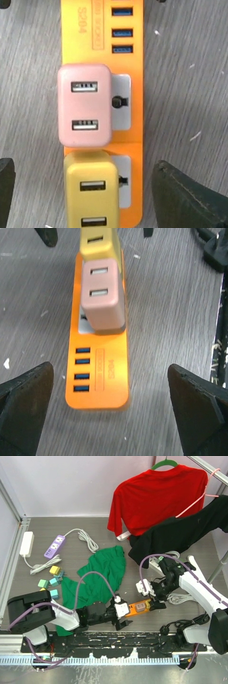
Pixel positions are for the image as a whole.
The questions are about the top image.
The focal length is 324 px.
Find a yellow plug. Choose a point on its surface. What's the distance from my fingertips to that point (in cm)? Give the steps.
Where the fingertips would meet: at (80, 166), depth ≈ 14.9 cm
Yellow plug: at (92, 199), depth ≈ 15.5 cm
Ahead = object depth − fingertip depth = 15.5 − 14.9 = 0.6 cm
Right of the fingertips ≈ 0.6 cm
Down from the fingertips ≈ 1.6 cm
Straight-line distance = √(ahead² + right² + down²) = √(0.6² + 0.6² + 1.6²) = 1.8 cm
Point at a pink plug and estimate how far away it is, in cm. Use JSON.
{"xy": [84, 104], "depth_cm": 15.1}
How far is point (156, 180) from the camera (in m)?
0.138
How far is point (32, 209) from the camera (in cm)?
23.5
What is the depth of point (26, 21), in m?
0.220
